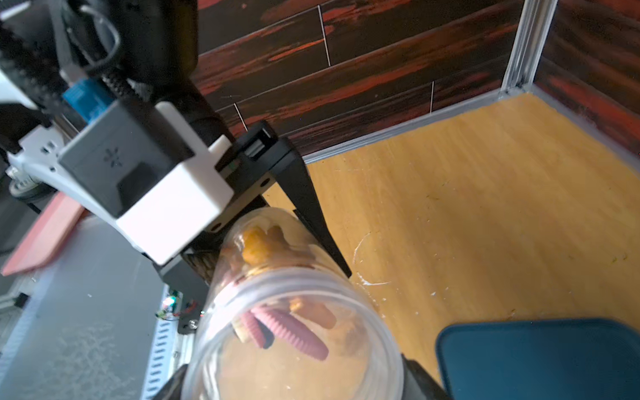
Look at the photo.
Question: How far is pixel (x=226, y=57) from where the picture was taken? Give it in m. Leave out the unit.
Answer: 0.579

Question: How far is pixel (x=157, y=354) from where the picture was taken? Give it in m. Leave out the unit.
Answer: 0.453

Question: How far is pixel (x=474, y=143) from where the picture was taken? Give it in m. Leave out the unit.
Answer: 0.613

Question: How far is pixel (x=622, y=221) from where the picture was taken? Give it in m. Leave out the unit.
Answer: 0.449

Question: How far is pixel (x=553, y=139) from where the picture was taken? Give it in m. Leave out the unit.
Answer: 0.575

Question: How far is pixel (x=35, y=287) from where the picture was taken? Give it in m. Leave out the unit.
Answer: 0.629

